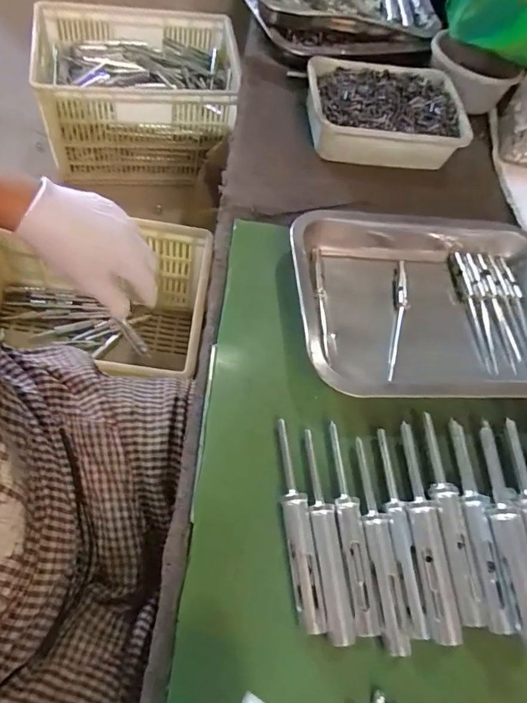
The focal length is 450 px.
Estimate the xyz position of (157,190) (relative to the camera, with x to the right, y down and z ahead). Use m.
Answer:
(-0.280, -0.414, 1.189)

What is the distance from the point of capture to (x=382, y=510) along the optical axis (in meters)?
0.329

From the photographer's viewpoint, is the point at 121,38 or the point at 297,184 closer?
the point at 297,184

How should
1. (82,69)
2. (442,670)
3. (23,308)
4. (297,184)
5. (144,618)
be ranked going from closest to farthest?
(442,670) < (144,618) < (297,184) < (23,308) < (82,69)

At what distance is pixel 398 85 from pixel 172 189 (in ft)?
2.472

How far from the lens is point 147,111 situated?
1.036 meters

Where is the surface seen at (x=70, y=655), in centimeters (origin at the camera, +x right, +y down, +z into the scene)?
(-17.5, 27.5, 37.5)

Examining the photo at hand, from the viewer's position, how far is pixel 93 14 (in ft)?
3.555

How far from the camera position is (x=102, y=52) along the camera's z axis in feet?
3.668

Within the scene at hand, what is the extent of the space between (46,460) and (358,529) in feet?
0.900

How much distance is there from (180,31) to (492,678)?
135.2 centimetres

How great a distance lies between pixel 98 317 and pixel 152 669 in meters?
0.814

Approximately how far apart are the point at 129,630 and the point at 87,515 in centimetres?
11.9

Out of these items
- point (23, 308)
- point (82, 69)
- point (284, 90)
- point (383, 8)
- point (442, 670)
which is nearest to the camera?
point (442, 670)

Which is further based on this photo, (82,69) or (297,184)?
(82,69)

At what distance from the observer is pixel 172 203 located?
1.178 metres

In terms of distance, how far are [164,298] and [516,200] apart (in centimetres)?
69.9

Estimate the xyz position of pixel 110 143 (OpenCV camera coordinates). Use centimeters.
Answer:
(-37.0, -49.0, 108.6)

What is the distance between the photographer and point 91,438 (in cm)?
44.3

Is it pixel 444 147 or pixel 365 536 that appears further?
pixel 444 147

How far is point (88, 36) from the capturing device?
1111mm

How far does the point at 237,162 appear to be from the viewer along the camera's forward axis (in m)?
0.514

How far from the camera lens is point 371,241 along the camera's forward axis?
456mm
